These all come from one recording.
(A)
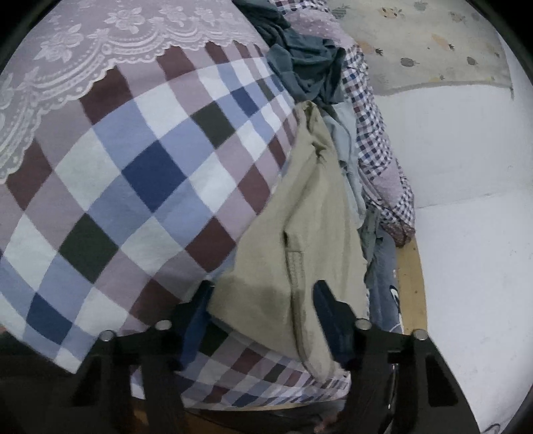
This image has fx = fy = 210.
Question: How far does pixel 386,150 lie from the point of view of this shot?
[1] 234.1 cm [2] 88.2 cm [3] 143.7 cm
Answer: 2

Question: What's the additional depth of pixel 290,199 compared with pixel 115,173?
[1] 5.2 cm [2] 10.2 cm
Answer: 2

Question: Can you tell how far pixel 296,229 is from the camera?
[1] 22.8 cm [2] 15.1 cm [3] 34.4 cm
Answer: 2

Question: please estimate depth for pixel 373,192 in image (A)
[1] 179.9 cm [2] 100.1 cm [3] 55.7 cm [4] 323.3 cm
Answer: 2

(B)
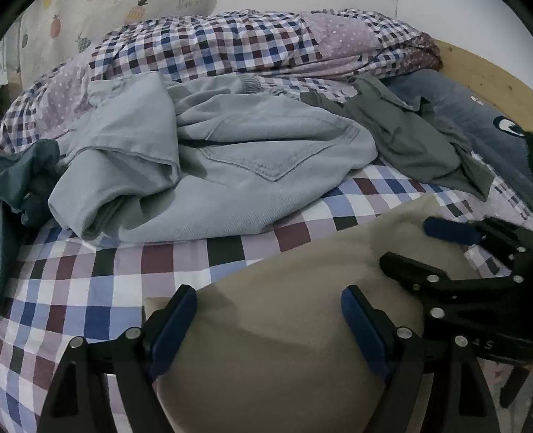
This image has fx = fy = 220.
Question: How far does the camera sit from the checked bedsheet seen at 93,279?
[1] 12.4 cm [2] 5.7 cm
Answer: 1

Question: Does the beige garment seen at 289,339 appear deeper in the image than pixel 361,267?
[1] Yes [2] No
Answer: 2

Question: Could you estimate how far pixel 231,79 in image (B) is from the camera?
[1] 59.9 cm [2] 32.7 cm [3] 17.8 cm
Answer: 2

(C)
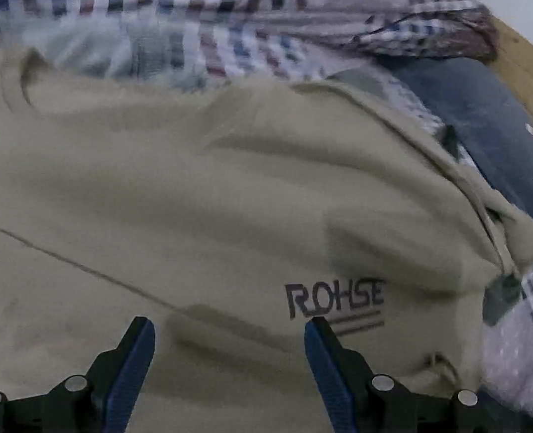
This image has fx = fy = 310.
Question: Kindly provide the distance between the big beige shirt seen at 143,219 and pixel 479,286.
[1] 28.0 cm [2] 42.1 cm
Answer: 1

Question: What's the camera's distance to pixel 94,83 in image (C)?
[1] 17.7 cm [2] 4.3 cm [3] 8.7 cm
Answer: 1

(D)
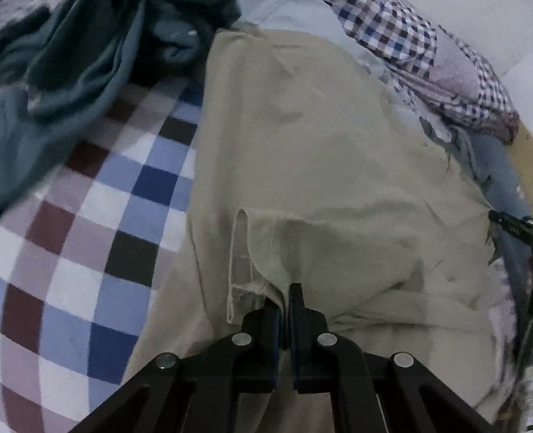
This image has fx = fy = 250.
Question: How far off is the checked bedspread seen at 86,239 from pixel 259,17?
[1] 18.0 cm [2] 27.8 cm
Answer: 2

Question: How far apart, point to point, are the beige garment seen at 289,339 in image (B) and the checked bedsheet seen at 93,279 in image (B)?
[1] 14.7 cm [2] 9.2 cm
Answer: 1

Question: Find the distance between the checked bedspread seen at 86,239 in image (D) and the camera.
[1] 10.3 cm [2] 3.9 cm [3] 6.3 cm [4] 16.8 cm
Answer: 1

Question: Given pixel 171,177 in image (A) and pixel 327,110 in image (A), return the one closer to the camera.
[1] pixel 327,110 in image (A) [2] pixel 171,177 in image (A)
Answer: 2

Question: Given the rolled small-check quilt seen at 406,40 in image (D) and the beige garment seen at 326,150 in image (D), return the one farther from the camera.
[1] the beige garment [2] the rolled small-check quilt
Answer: 2

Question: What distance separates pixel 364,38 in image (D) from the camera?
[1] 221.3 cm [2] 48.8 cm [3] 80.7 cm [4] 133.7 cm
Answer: 2

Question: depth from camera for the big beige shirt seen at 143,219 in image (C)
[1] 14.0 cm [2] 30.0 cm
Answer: 1

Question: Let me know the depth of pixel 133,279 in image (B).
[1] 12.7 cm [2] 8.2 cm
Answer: 1

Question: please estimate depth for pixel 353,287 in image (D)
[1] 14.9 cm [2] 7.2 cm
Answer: 1

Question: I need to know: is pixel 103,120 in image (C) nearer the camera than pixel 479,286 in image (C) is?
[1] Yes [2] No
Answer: 1

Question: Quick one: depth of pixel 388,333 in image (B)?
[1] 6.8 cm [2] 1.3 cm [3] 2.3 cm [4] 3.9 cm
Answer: 1

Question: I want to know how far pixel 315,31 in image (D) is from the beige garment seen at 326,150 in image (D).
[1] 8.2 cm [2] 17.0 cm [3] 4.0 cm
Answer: 2

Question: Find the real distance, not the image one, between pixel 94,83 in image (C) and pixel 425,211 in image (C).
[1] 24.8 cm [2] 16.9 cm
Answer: 1

